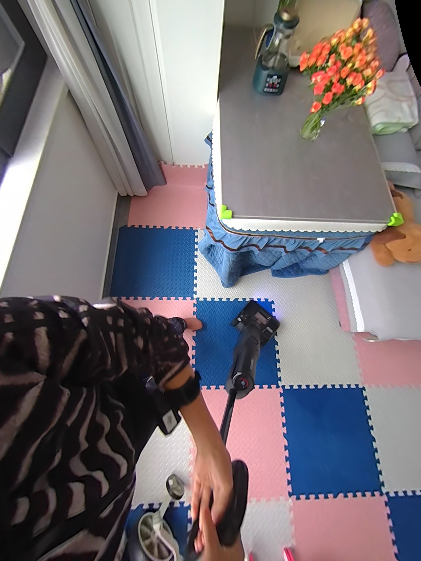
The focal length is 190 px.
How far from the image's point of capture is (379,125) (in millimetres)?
1006

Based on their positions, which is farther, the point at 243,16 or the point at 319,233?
the point at 243,16

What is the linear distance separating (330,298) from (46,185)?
1.762m

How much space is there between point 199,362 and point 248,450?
0.572 meters

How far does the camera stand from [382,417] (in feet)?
3.857

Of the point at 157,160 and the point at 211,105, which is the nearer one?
the point at 211,105

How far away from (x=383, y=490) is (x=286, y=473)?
1.859 ft

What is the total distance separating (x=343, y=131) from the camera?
3.183 ft

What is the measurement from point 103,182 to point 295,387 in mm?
1884

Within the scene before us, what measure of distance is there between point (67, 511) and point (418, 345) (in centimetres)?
196.3

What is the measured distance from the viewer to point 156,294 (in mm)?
1303

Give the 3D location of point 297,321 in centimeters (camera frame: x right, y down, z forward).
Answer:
(62.2, 29.6, 133.0)

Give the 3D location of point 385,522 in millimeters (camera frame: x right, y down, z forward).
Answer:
(962, 1331, 1022)

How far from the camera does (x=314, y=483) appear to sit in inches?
42.61

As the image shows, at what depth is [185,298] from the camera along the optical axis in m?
1.324

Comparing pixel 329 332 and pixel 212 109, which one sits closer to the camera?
pixel 212 109

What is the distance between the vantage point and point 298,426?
1146 mm

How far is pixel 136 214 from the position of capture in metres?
1.446

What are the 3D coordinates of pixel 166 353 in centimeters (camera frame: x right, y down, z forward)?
(-7.6, 12.7, 32.2)

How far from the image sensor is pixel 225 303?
133.8 centimetres

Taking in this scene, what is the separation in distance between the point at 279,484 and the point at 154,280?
1449 millimetres
